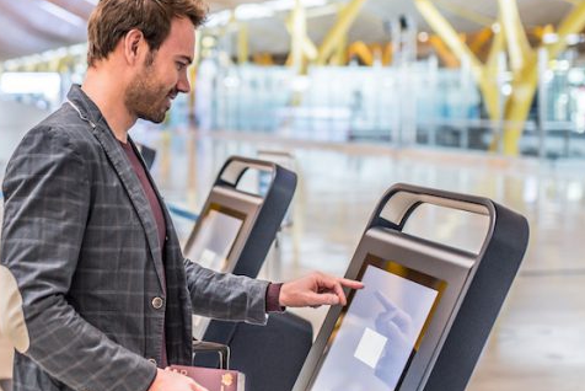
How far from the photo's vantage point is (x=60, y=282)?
1.91 metres

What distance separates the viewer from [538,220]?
45.8 ft

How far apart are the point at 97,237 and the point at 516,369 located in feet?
16.1

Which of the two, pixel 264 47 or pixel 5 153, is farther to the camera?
pixel 264 47

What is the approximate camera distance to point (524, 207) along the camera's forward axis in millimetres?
15698

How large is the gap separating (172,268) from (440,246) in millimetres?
537

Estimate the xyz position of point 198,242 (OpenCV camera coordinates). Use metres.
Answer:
(-0.33, 0.16, 3.74)

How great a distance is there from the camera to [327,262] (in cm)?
1001

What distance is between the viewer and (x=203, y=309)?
2.53m

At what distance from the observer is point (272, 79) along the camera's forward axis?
144 feet

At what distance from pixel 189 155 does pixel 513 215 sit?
25665 millimetres

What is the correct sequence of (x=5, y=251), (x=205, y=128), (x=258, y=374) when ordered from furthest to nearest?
(x=205, y=128) > (x=258, y=374) > (x=5, y=251)

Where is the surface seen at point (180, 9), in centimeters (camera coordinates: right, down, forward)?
(-22, -36, 207)

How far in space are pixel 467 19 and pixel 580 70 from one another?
23523 millimetres

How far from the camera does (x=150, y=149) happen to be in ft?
10.6

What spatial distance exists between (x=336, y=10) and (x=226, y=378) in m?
47.4

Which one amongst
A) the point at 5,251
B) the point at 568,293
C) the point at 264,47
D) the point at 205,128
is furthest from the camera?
the point at 264,47

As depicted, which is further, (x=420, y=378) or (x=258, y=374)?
(x=258, y=374)

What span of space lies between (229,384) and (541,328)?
5.98 metres

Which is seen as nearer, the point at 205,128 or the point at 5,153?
the point at 5,153

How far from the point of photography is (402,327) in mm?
2242

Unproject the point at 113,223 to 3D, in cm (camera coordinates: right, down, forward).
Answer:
(-34, 5, 202)

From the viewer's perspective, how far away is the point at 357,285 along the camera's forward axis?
2435 millimetres
